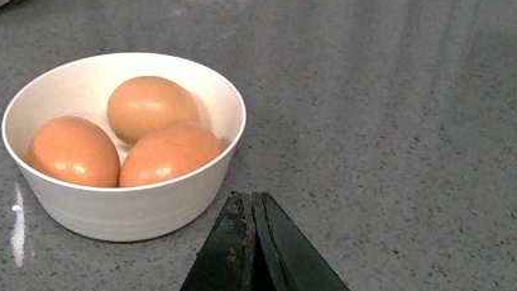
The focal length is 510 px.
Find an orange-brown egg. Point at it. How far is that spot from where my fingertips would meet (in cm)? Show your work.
Where the fingertips would meet: pixel (236, 206), depth ≈ 10.0 cm
Orange-brown egg: pixel (71, 149), depth ≈ 23.0 cm
Forward = object depth − fingertip depth = 23.0 − 10.0 = 13.0 cm
Right of the fingertips ≈ -6.5 cm
Down from the fingertips ≈ 0.3 cm
Distance = √(forward² + right² + down²) = √(13.0² + (-6.5)² + 0.3²) = 14.5 cm
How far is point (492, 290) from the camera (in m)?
0.219
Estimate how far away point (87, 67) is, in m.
0.288
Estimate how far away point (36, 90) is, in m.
0.265
